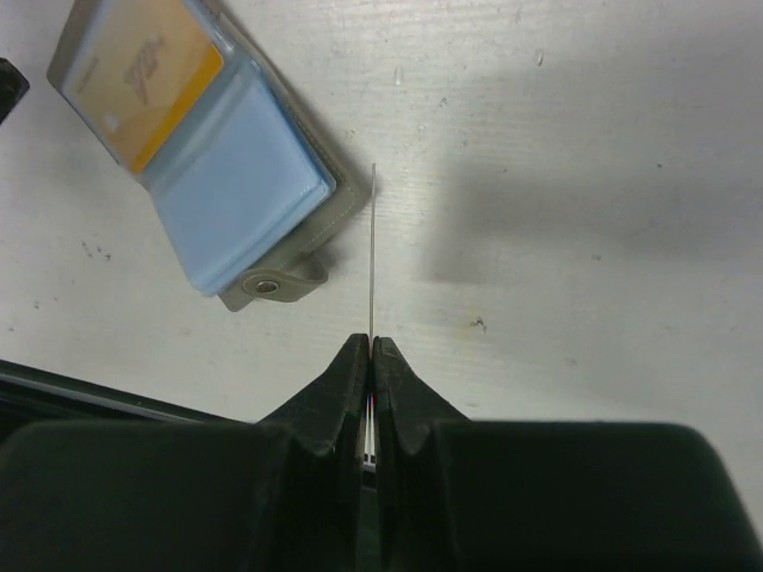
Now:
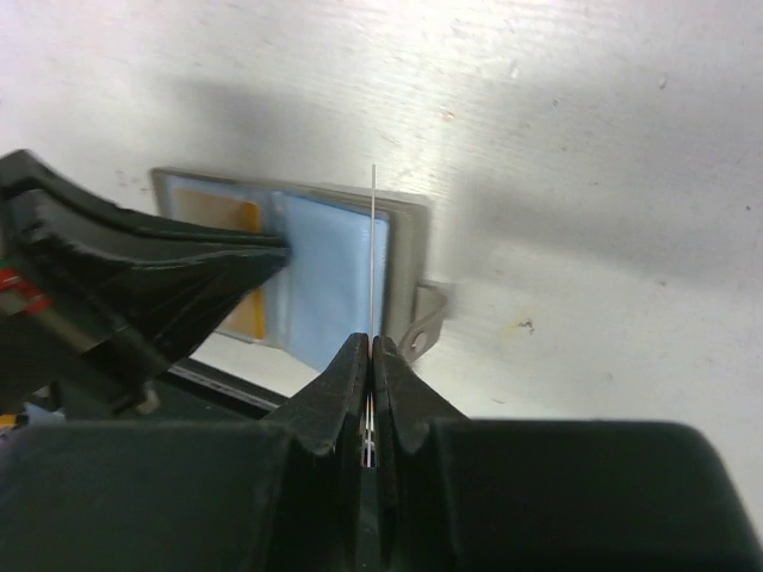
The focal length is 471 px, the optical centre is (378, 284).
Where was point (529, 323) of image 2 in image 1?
[480, 321]
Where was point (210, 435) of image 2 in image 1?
on the gripper
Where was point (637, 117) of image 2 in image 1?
[525, 97]
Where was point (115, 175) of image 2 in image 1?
[80, 248]
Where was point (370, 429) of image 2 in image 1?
moved
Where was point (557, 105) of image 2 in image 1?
[446, 102]
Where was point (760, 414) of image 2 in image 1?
[734, 375]
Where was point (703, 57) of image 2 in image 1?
[571, 26]
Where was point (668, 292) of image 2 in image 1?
[605, 266]
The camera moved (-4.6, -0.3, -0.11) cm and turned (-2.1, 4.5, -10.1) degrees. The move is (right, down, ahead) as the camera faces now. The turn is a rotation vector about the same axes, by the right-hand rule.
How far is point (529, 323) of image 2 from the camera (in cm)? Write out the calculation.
Same point in image 1: (480, 321)
Lens distortion: small
Corrected for the turn = (480, 321) rotated by (2.1, -4.5, 10.1) degrees = (435, 317)
Disparity in x = 435 - 529 = -94 px
Pixels from centre = 435 - 378 = 57 px
Depth = (focal length · move right - pixels from centre · move ahead) / disparity = (471 · (-4.6) - 57 · (-0.11)) / (-94) = (-2166.6 - (-6.27)) / (-94) = -2160.33 / (-94) = 23.0 cm
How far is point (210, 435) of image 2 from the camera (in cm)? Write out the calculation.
Same point in image 1: it moves with the camera, so can't triangulate
Estimated depth ≈ 3.3 cm
